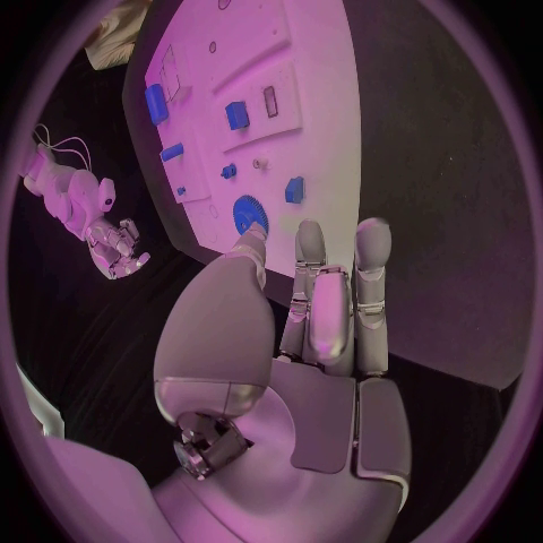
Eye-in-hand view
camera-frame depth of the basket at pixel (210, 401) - No basket in view.
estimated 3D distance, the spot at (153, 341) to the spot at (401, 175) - 96.6 centimeters.
